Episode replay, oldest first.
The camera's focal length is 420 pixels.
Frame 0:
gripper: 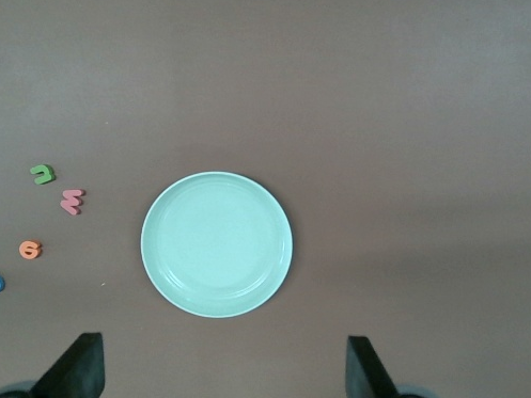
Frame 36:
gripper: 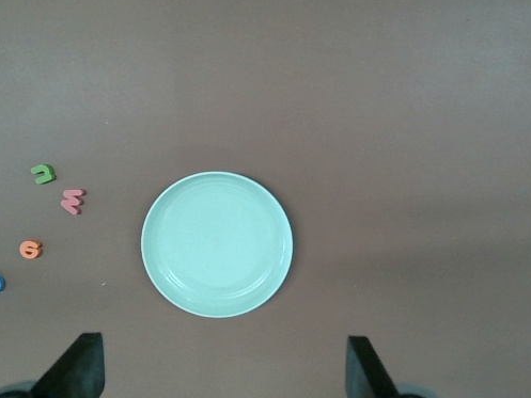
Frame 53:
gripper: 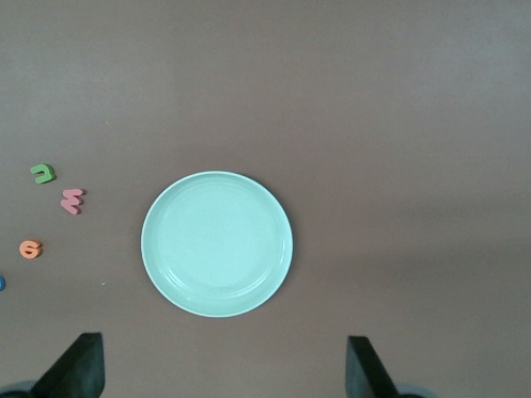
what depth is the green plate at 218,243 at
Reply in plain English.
The green plate at 218,243 has a depth from the camera of 56.1 centimeters.
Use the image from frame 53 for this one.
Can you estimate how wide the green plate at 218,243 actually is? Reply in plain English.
The green plate at 218,243 has a width of 19.9 centimeters.
